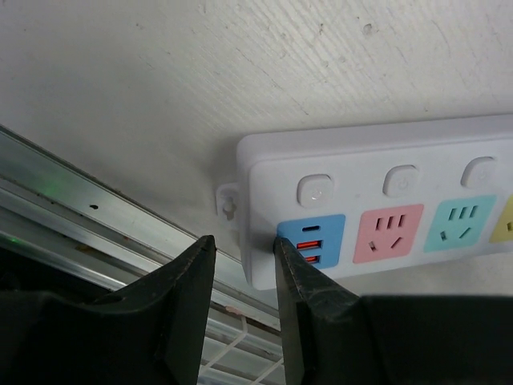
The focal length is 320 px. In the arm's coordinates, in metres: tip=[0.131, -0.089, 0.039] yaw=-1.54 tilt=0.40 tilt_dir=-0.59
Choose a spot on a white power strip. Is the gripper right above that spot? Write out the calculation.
White power strip: pixel (385, 200)
Spot straight below the gripper: (239, 230)
Offset right in the picture ≈ 0.067 m
Offset up in the picture ≈ 0.013 m
Picture right, in the arm's axes = (cos(yaw), sin(yaw)) = (cos(-1.54), sin(-1.54)) = (0.031, -1.000)
Picture up, in the arm's axes = (-sin(yaw), cos(yaw)) = (1.000, 0.031)
Move = offset right × picture right + offset up × picture up = 0.067 × (0.031, -1.000) + 0.013 × (1.000, 0.031) = (0.015, -0.067) m
New position = tip + move = (0.131, -0.089) + (0.015, -0.067) = (0.146, -0.156) m
Length of the move = √(0.015² + (-0.067)²) = 0.069 m
Lined up (within 0.02 m)? 0.069 ≥ 0.02, so no
